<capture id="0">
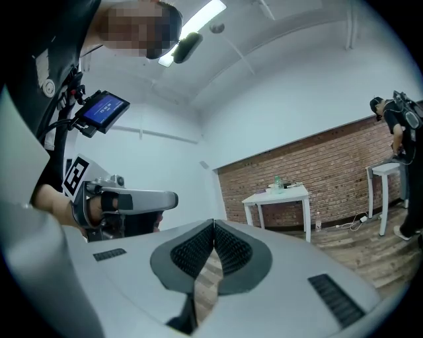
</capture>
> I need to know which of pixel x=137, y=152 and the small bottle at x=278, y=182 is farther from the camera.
It's pixel x=137, y=152.
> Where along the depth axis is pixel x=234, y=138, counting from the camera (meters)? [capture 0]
Close to 1.91 m.
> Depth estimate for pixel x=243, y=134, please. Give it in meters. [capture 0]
It's roughly 1.77 m from the lens.
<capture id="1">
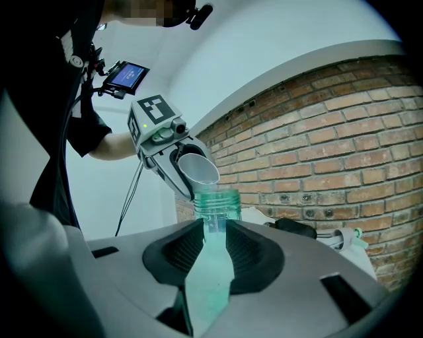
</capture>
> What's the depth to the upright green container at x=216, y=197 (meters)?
Close to 0.11 m.
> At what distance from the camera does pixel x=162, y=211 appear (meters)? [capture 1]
Roughly 1.27 m.
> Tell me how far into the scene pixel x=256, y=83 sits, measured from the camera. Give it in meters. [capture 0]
I'd say 1.51 m.
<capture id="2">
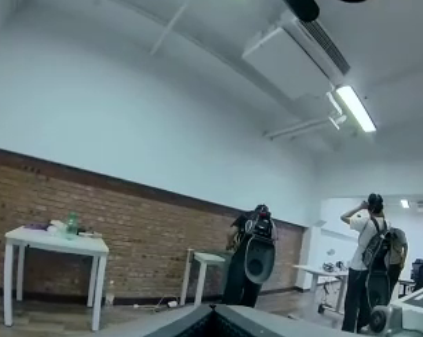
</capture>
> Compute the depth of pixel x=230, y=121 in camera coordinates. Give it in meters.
3.15 m or so.
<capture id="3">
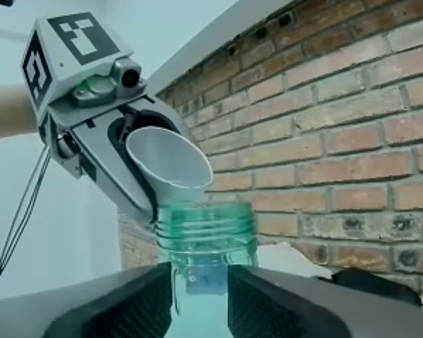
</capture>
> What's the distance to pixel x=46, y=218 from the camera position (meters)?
Roughly 1.14 m from the viewpoint.
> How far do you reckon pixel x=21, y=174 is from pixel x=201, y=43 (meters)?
That's roughly 1.32 m.
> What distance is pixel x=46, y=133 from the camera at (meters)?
Around 0.16 m.
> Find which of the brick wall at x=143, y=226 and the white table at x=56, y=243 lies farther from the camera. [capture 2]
The farther one is the brick wall.
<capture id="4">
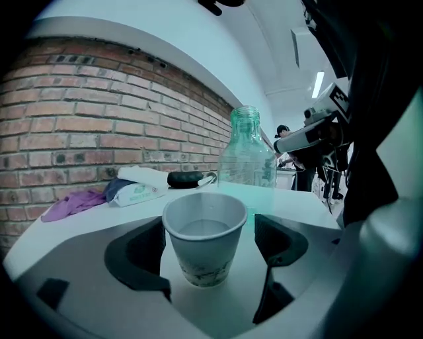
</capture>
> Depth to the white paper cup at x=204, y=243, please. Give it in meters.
Roughly 0.06 m.
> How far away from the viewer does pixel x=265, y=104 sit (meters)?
It's about 2.20 m away.
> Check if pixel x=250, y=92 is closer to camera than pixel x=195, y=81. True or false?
False
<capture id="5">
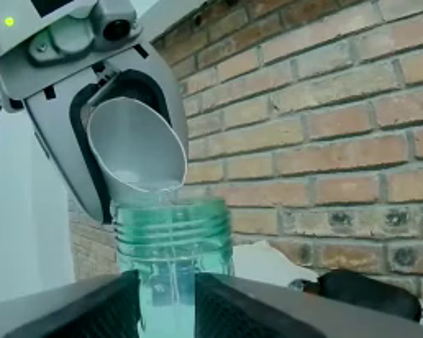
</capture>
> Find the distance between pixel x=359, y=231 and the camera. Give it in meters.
The camera is 0.41 m from pixel x=359, y=231.
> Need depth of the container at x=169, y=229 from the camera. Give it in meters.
The container at x=169, y=229 sits about 0.11 m away.
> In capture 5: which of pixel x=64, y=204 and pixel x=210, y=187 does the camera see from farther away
pixel x=64, y=204
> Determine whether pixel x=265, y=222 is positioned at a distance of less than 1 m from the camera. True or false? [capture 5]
True
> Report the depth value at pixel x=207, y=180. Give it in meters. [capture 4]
That's 0.50 m.
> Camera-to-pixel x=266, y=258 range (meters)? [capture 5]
0.45 m from the camera.
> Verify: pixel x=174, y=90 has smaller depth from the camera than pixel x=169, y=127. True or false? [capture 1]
False
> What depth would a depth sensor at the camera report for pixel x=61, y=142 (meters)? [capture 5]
Around 0.13 m.
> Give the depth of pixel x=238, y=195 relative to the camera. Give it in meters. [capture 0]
Looks like 2.01 m.
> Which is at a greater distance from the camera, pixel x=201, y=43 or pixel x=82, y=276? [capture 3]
Pixel x=82, y=276 lies farther out.
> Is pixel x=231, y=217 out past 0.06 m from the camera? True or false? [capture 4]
True
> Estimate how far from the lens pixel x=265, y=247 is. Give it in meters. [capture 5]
0.49 m, roughly.
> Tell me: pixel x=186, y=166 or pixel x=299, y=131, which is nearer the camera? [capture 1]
I'd say pixel x=186, y=166.
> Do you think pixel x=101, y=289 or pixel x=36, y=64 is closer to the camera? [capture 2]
Pixel x=101, y=289 is closest.
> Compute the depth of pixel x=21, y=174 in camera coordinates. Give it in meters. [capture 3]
Approximately 1.06 m.
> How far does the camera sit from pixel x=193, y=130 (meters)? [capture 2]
The depth is 2.74 m.
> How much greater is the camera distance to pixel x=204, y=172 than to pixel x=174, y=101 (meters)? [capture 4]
About 0.20 m further away.
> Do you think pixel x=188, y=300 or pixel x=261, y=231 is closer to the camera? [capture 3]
The nearer one is pixel x=188, y=300.
